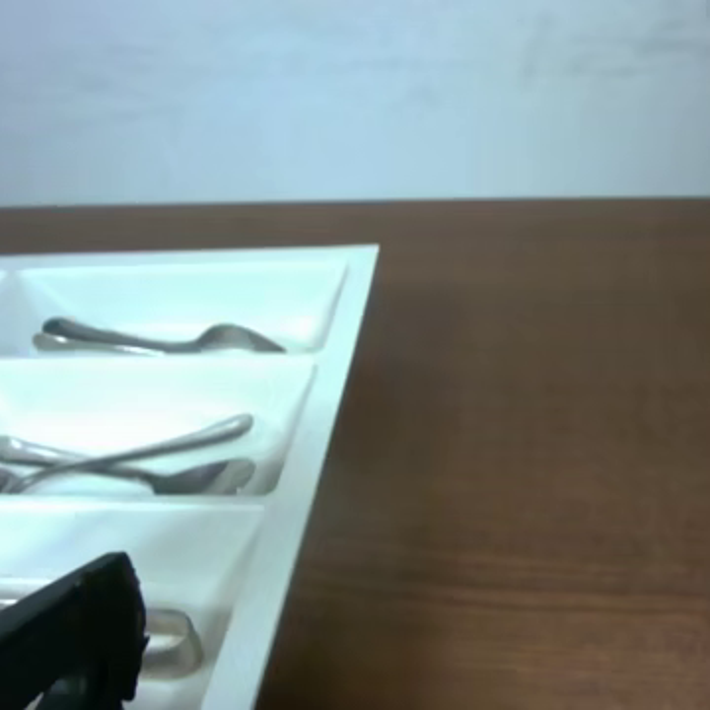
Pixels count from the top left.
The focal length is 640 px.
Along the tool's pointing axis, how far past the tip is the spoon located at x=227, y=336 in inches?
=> 12.8 in
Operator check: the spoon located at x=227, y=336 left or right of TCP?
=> left
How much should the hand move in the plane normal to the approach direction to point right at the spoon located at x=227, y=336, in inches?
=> left: 5.9 in; down: 3.9 in
